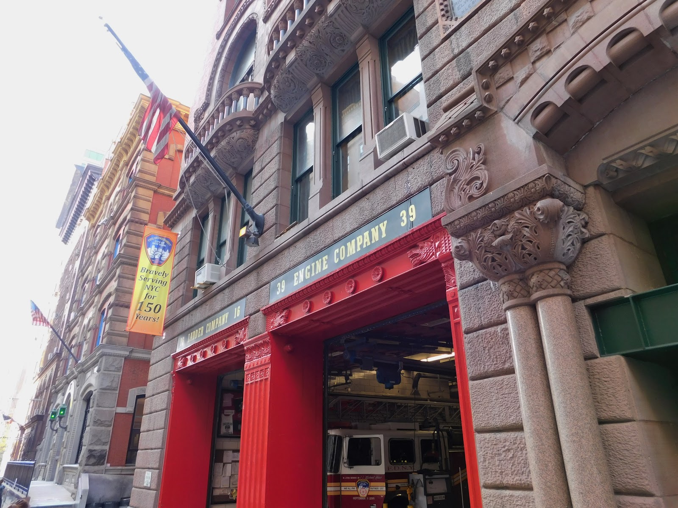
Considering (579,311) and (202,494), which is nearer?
(579,311)

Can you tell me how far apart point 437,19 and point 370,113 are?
1.93 m

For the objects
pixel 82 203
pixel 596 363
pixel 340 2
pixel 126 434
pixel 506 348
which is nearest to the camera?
pixel 596 363

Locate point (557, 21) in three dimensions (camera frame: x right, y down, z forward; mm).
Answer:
(2155, -2297, 4609)

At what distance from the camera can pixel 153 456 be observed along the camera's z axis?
12625 millimetres

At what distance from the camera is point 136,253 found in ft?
85.4

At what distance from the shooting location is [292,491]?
8148 millimetres

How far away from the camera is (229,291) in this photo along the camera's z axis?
37.0 feet

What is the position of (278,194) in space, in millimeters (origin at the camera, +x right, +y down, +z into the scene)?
(-1315, -1305, 10172)

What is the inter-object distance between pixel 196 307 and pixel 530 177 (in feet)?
34.9

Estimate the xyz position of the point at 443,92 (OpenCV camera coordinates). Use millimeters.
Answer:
(1372, -2121, 6113)

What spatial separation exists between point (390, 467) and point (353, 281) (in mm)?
8735

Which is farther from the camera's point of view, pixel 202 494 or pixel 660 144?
pixel 202 494

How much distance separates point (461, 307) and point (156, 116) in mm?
9022

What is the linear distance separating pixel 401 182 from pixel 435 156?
70 centimetres

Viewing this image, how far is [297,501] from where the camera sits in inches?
320

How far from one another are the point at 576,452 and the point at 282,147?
28.5 ft

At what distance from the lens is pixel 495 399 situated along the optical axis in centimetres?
459

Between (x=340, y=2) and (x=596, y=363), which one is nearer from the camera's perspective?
(x=596, y=363)

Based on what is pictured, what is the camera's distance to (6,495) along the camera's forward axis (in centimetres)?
1811

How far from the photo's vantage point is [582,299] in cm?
414

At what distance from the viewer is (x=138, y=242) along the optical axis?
26.2m

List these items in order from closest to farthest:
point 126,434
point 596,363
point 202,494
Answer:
point 596,363 < point 202,494 < point 126,434
